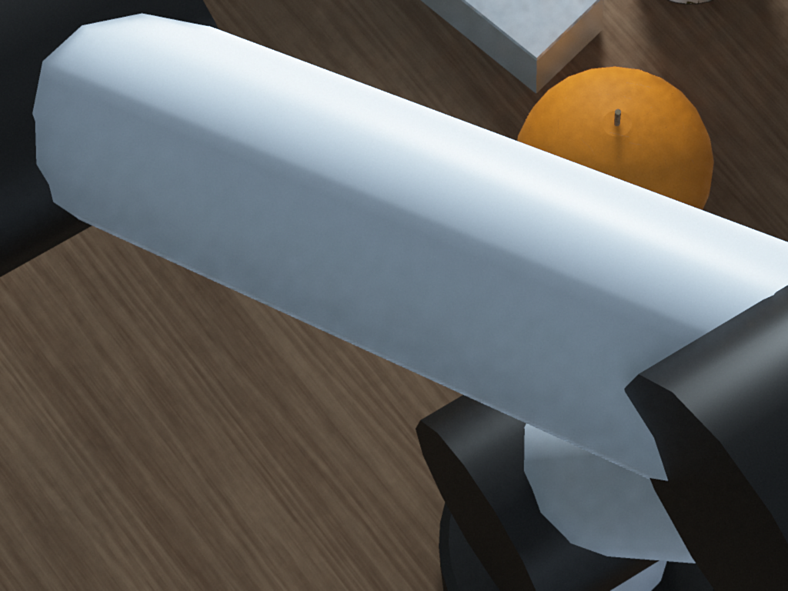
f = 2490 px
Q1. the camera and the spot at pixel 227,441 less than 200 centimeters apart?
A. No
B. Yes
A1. B. Yes

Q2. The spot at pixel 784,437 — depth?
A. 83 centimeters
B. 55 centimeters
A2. B. 55 centimeters

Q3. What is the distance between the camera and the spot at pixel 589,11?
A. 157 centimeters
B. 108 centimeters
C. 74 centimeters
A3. B. 108 centimeters

